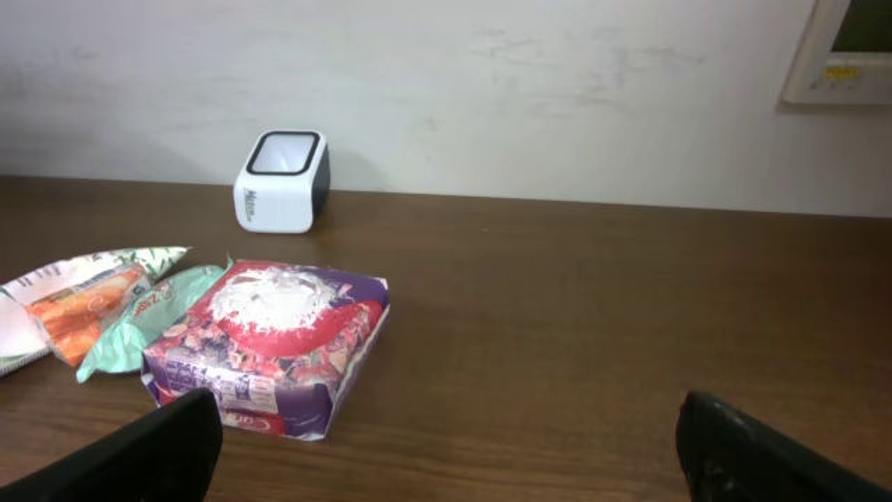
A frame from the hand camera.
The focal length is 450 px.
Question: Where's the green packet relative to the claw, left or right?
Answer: Left, that's it.

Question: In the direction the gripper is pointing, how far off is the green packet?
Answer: Roughly 213 mm.

